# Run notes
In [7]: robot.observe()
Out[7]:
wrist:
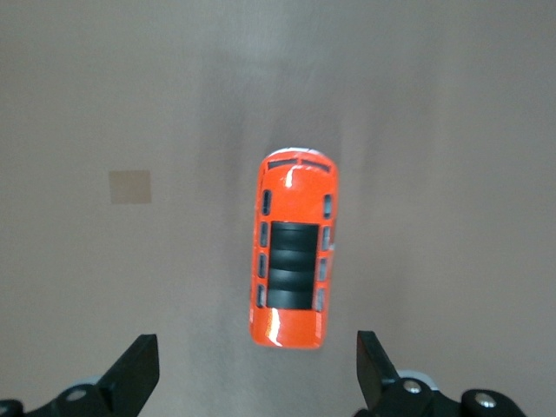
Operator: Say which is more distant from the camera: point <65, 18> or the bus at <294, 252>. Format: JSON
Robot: {"estimate": "point <65, 18>"}
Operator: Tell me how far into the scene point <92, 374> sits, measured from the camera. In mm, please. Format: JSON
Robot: {"estimate_mm": 253}
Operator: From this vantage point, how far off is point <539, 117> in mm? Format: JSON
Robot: {"estimate_mm": 231}
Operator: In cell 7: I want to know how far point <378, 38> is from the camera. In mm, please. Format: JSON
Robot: {"estimate_mm": 225}
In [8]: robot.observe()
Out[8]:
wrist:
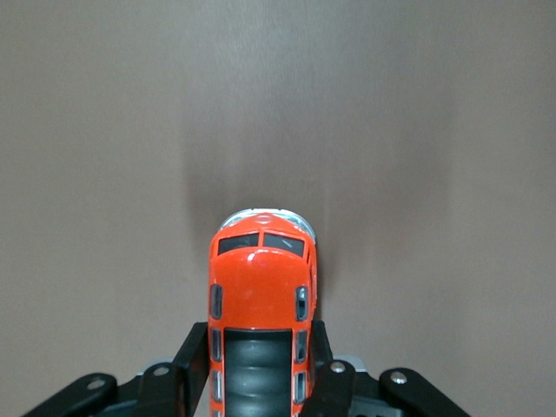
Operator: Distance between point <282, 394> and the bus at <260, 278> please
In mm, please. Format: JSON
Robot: {"estimate_mm": 48}
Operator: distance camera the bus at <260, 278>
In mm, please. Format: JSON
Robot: {"estimate_mm": 135}
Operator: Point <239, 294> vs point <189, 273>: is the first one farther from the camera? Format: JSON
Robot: {"estimate": false}
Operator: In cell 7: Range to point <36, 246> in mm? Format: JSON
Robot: {"estimate_mm": 242}
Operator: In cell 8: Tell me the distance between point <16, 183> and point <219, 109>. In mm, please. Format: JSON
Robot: {"estimate_mm": 121}
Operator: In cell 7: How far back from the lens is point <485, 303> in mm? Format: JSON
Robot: {"estimate_mm": 246}
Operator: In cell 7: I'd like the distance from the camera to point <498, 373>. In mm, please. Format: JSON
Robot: {"estimate_mm": 252}
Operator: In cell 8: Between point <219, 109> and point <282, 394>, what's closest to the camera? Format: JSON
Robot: {"estimate": "point <282, 394>"}
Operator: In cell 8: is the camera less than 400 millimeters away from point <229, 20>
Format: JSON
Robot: {"estimate": true}
